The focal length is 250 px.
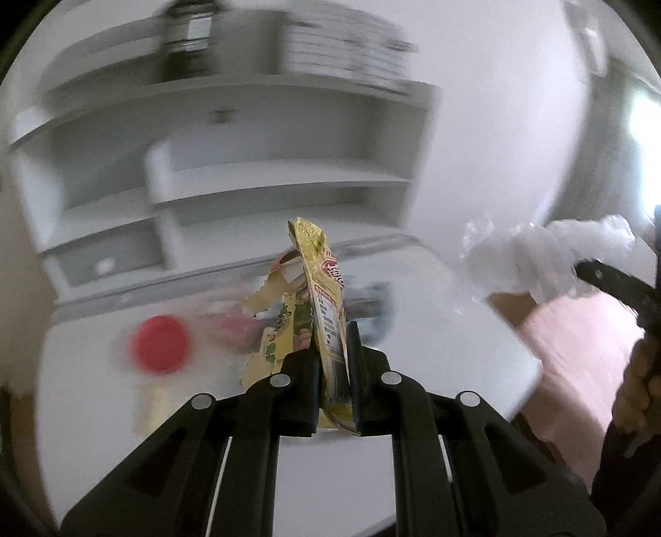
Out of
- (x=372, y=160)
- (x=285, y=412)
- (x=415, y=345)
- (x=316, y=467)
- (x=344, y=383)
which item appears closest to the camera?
(x=285, y=412)

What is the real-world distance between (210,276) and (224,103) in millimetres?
319

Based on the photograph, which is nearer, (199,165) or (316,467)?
(316,467)

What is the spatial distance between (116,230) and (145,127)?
0.199 meters

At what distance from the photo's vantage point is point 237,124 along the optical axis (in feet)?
1.335

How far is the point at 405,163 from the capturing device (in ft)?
1.681

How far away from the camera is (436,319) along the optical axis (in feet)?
1.250

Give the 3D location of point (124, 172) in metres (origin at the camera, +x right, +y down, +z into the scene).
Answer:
(-0.397, -0.182, 0.335)

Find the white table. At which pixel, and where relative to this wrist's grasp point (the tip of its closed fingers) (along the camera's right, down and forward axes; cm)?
(434,343), offset (15.0, 7.6, 21.3)

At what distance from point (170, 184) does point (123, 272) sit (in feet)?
0.586

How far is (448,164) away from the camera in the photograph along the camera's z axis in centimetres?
80.0

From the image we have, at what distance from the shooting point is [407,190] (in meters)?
0.531

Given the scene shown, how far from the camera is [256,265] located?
41.5 centimetres

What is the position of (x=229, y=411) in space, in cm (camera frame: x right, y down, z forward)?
(-3.3, 4.6, 6.7)

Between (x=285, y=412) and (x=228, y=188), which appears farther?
(x=228, y=188)

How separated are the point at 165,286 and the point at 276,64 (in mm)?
436

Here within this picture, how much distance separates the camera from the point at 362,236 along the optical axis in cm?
53.4

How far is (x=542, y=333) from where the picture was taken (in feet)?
2.209

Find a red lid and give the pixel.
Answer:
(159, 343)

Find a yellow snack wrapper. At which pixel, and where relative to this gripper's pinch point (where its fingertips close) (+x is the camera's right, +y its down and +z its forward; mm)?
[320, 298], offset (-5, -21, -17)
